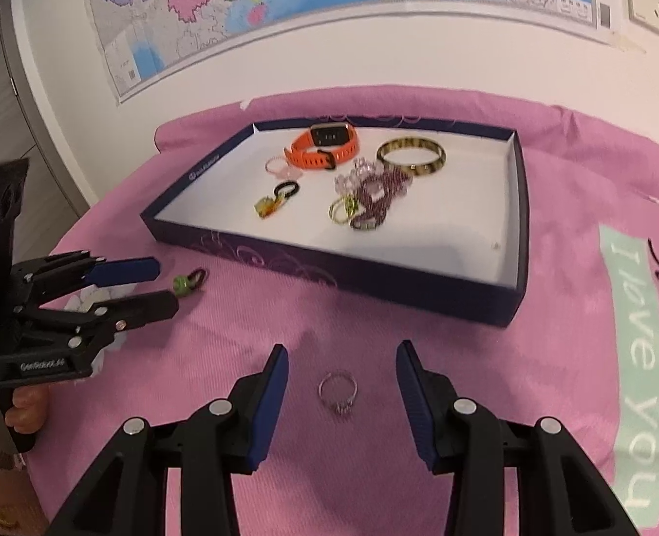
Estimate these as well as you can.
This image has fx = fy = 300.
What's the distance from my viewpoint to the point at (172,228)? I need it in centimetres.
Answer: 21.6 centimetres
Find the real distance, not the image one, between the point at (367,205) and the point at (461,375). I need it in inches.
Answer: 5.1 inches
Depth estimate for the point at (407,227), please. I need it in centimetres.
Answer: 19.2 centimetres
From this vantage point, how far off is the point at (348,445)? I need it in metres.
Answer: 0.110 metres
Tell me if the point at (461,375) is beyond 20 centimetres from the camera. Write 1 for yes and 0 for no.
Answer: 0
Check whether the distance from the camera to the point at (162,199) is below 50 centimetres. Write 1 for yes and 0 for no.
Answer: 1
